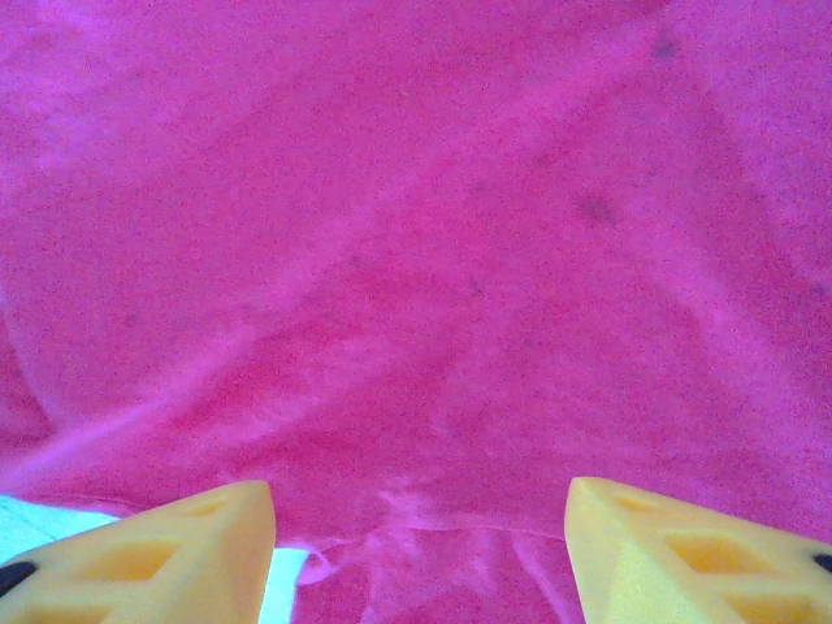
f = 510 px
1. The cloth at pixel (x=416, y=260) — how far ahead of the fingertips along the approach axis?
~12.3 cm
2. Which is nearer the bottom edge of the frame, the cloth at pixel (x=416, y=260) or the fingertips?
the fingertips
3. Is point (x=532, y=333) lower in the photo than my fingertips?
no
